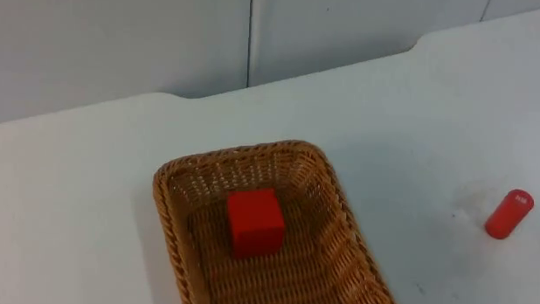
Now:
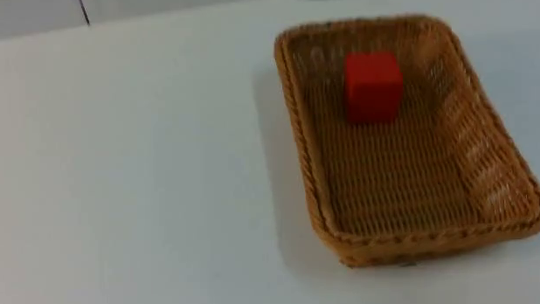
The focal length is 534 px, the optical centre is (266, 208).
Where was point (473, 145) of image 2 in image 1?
[352, 283]
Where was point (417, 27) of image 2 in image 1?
[294, 152]
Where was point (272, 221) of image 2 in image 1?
out of view
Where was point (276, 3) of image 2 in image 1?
[151, 103]
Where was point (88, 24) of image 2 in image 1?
out of view
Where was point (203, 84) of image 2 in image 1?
[79, 211]
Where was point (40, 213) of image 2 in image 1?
out of view
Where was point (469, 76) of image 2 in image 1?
[345, 212]
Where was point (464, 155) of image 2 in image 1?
[345, 290]
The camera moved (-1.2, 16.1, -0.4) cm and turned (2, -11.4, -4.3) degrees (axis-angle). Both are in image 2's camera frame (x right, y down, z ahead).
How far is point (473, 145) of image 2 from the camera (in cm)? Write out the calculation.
Match in image 1: (352, 283)
Lens distortion: small
With the camera's turn undone = (352, 283) rotated by (-2, 11.4, 4.3) degrees = (460, 317)
Disparity in y = 317 − 145 = 172 px
Pixels from centre = 317 − 208 = 109 px
Depth = (focal length × move down − pixels from centre × move ahead) ÷ disparity = (534 × 16.1 − 109 × (-0.4)) ÷ 172 = (8597.4 − (-43.6)) ÷ 172 = 8641 ÷ 172 = 50.2 cm
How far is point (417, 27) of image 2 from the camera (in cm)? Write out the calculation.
Match in image 1: (294, 152)
Lens distortion: small
With the camera's turn undone = (294, 152) rotated by (-2, 11.4, 4.3) degrees = (406, 176)
Disparity in y = 176 − 27 = 149 px
Pixels from centre = 176 − 208 = -32 px
Depth = (focal length × move down − pixels from centre × move ahead) ÷ disparity = (534 × 16.1 − (-32) × (-0.4)) ÷ 149 = (8597.4 − 12.8) ÷ 149 = 8584.6 ÷ 149 = 57.6 cm
